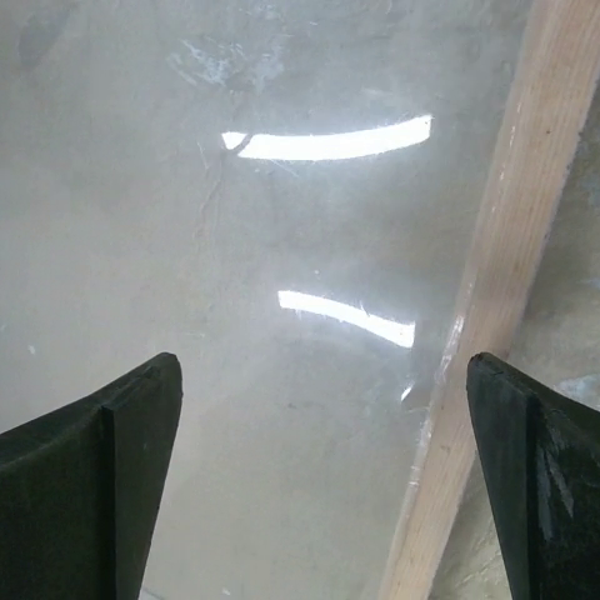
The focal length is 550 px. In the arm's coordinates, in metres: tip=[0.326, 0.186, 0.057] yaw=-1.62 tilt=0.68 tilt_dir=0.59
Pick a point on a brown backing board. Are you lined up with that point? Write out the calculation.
Brown backing board: at (568, 36)
Going straight down, the gripper lands at: (383, 308)
Error right in the picture ≈ 0.049 m
Error up in the picture ≈ 0.082 m
Picture right, in the arm's axes = (cos(yaw), sin(yaw)) = (cos(-1.62), sin(-1.62)) = (-0.049, -0.999)
Picture up, in the arm's axes = (-sin(yaw), cos(yaw)) = (0.999, -0.049)
Move = error right × picture right + error up × picture up = 0.049 × (-0.049, -0.999) + 0.082 × (0.999, -0.049) = (0.080, -0.053) m
New position = tip + move = (0.326, 0.186) + (0.080, -0.053) = (0.406, 0.133) m
Length of the move = √(0.080² + (-0.053)²) = 0.096 m
Lined up (within 0.02 m)? 0.096 ≥ 0.02, so no
